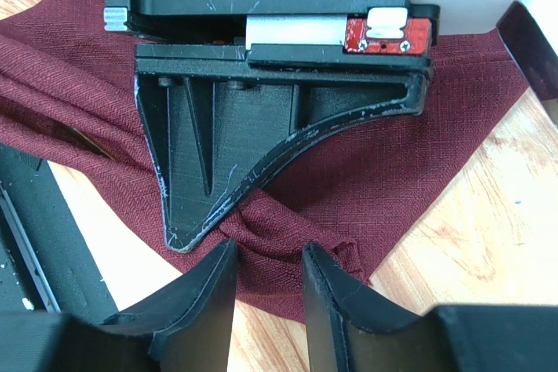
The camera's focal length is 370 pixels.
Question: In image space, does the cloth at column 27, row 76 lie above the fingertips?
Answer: Yes.

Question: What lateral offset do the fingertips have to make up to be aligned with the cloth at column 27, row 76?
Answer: 112 mm left.

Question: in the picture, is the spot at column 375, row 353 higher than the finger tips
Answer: No.

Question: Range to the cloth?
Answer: Looks like 173 mm.

